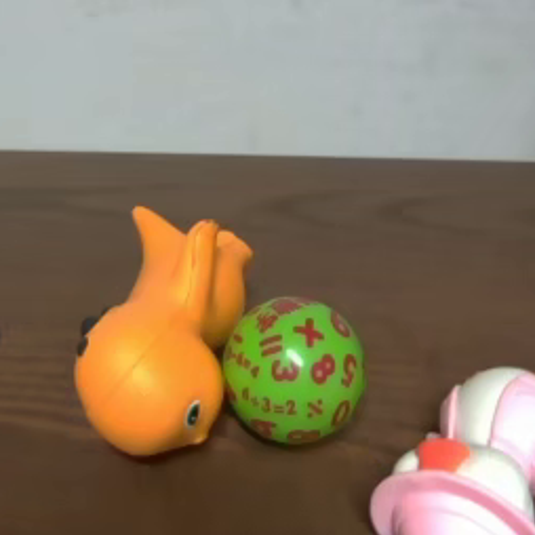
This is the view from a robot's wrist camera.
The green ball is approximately 6.2 centimeters in width.
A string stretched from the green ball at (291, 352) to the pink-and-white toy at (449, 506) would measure 8.7 centimeters.
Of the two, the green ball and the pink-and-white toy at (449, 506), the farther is the green ball.
